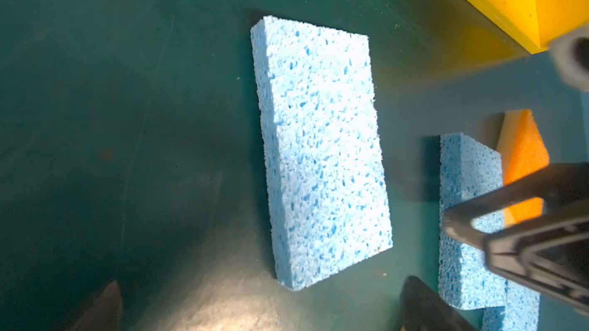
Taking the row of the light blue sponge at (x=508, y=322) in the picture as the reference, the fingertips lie above it.
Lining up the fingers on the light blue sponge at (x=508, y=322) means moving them 0.210 m right and 0.152 m down.
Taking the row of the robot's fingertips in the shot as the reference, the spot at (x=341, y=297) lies below it.
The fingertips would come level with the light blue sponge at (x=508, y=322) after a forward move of 0.077 m.
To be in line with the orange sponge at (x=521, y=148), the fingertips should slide 0.259 m right.
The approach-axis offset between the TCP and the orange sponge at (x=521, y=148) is 0.172 m.
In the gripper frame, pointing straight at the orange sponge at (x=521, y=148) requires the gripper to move down.
